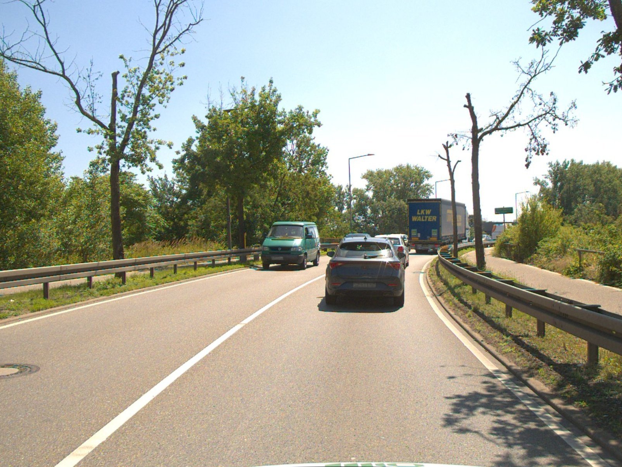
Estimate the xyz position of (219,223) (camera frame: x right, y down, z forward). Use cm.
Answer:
(-686, -73, 4781)

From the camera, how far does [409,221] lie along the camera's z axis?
4712cm

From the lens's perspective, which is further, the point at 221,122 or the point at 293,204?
the point at 293,204

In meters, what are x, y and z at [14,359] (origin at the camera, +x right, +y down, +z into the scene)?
(-3.55, 1.44, 7.72)

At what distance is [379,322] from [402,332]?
995 mm

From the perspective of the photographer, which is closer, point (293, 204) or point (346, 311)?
point (346, 311)

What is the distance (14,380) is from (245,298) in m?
8.50

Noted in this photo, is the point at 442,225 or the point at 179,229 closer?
the point at 442,225

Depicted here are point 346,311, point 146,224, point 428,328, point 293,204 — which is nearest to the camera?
point 428,328

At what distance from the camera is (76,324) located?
10.5m

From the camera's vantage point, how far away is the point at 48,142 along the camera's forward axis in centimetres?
2252

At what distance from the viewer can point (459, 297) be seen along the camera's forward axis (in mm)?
13649

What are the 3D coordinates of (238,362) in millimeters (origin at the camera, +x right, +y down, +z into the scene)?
(-863, 1464, 7548)

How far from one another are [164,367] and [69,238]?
67.9ft

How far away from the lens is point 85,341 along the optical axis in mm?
8949

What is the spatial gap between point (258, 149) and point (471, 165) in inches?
552

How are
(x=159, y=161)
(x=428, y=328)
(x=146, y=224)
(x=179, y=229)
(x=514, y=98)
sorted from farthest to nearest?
(x=179, y=229) → (x=146, y=224) → (x=159, y=161) → (x=514, y=98) → (x=428, y=328)

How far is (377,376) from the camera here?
676cm

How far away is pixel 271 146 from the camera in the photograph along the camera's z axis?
3158 centimetres

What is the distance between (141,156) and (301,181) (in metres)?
29.2

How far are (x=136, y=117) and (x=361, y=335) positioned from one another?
11.5 m

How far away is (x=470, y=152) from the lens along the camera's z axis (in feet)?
58.9

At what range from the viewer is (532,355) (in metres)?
7.35
